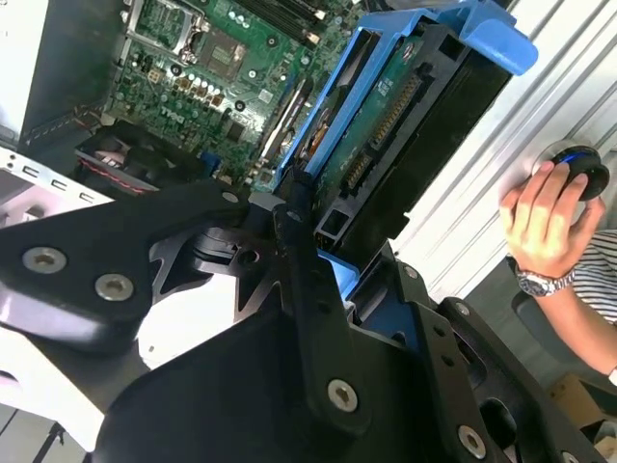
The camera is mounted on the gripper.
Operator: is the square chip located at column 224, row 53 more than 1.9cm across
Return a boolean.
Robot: True
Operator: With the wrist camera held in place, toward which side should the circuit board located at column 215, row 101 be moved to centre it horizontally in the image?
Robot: Right.
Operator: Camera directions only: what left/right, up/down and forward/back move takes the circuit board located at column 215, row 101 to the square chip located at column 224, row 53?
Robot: Right 1.3cm / up 4.4cm / back 2.0cm.
